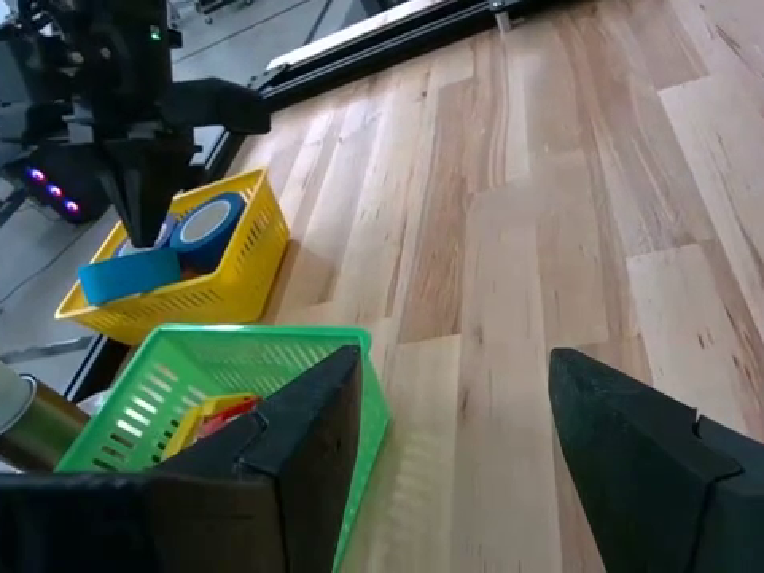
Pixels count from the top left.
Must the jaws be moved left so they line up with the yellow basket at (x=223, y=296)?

Yes.

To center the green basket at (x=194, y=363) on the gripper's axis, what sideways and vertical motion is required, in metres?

Left 0.141 m, then down 0.089 m.

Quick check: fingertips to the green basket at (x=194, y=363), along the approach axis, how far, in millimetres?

Approx. 176 mm.

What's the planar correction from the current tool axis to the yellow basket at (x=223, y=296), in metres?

Left 0.135 m, then down 0.062 m.

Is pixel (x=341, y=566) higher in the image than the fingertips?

No.

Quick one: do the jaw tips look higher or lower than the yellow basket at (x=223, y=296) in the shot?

Lower.

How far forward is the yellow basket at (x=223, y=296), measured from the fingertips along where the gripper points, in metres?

Approx. 0.218 m.

